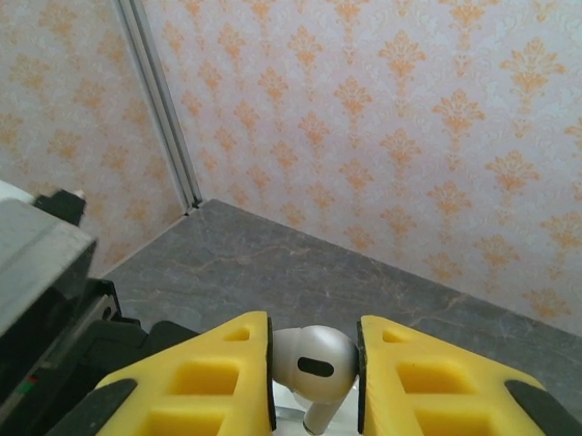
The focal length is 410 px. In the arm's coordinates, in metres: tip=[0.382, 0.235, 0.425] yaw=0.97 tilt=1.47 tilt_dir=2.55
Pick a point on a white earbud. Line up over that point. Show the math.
White earbud: pixel (313, 358)
Where the gripper would land: (321, 336)
Offset right in the image ≈ -0.002 m
Offset up in the image ≈ -0.008 m
Image right, in the arm's axes = (cos(yaw), sin(yaw)) = (cos(0.97), sin(0.97)) = (0.565, 0.825)
Image up, in the arm's axes = (-sin(yaw), cos(yaw)) = (-0.825, 0.565)
Move = offset right · image right + offset up · image up = -0.002 · (0.565, 0.825) + (-0.008) · (-0.825, 0.565) = (0.005, -0.006) m
New position = tip + move = (0.382, 0.235) + (0.005, -0.006) = (0.387, 0.229) m
Distance to move = √(0.005² + (-0.006)²) = 0.008 m
Lined up before moving (within 0.02 m)? 0.008 < 0.02, so yes
